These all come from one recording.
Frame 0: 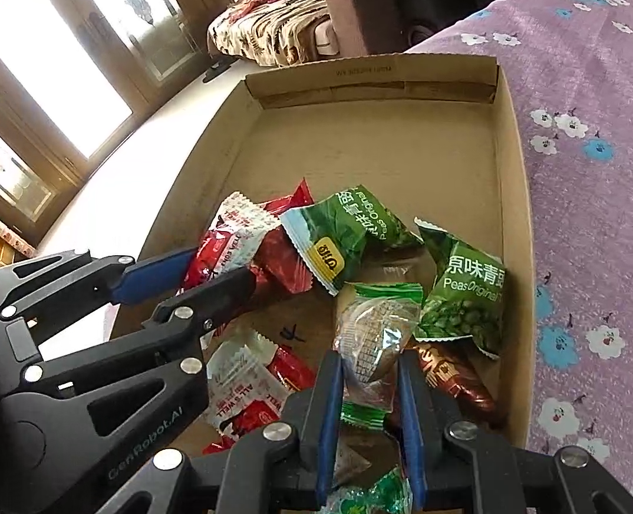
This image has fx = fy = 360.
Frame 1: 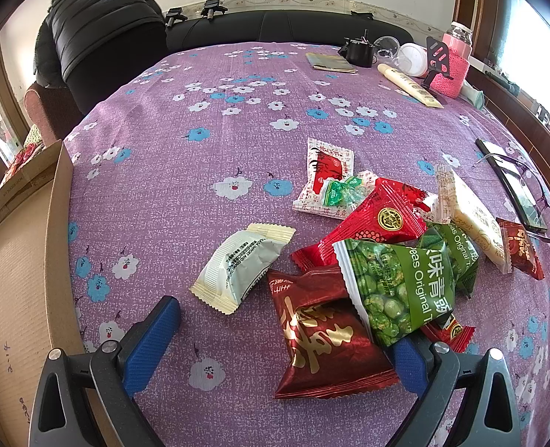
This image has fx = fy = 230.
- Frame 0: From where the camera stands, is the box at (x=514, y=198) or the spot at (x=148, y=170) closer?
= box at (x=514, y=198)
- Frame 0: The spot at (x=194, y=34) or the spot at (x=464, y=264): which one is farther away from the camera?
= spot at (x=194, y=34)
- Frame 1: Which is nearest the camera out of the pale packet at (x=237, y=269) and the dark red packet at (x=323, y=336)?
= dark red packet
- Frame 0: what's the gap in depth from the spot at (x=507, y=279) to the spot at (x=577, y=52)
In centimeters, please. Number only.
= 6.7
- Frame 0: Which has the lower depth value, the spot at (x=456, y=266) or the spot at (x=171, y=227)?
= spot at (x=456, y=266)
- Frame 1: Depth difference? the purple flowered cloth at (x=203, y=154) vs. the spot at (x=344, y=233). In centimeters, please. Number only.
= 7.3
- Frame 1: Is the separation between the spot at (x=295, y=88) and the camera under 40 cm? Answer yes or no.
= yes
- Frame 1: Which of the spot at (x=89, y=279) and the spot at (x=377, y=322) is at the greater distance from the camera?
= spot at (x=89, y=279)
